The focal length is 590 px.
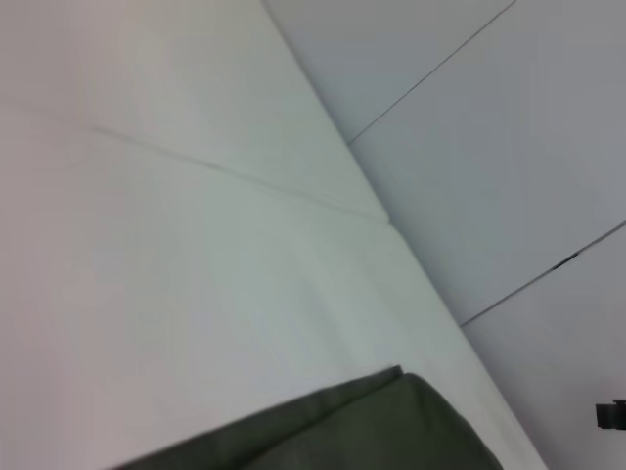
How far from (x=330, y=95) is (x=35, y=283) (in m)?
0.86

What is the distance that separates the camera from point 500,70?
958 mm

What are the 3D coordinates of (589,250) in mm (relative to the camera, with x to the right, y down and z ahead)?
(410, 16, 873)

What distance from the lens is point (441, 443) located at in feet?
1.94

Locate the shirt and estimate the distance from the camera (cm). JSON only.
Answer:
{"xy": [362, 427], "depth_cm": 51.9}

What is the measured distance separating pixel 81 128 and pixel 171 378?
0.723 feet

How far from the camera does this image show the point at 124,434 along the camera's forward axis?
33.1cm

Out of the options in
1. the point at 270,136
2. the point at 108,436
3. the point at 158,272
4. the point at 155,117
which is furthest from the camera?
the point at 270,136

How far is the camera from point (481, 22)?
980 millimetres

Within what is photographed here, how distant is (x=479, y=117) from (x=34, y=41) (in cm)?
69.2

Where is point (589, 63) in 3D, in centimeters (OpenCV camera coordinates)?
(41.7, -26.0, 88.9)

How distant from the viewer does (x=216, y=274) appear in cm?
49.8

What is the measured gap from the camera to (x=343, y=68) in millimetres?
1115

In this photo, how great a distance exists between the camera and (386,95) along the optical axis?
1064 millimetres

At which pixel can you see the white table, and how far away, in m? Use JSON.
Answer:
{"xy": [196, 246], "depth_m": 0.499}

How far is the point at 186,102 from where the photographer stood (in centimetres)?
66.0

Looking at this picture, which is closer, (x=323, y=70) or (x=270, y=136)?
(x=270, y=136)

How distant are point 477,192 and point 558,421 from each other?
14.32 inches

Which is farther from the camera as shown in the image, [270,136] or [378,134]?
[378,134]
